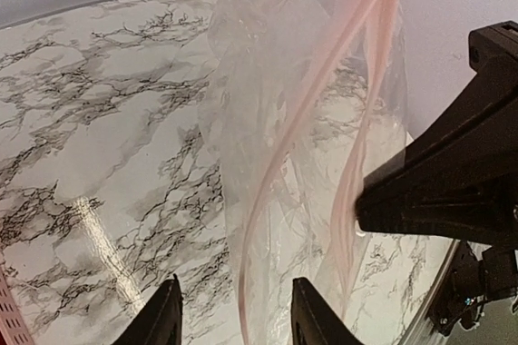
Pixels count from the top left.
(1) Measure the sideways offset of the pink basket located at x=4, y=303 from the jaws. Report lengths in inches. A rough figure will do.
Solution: Left 8 inches
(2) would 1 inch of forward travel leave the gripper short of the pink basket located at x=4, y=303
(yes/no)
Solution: Yes
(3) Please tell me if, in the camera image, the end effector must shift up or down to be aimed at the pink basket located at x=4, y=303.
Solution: Down
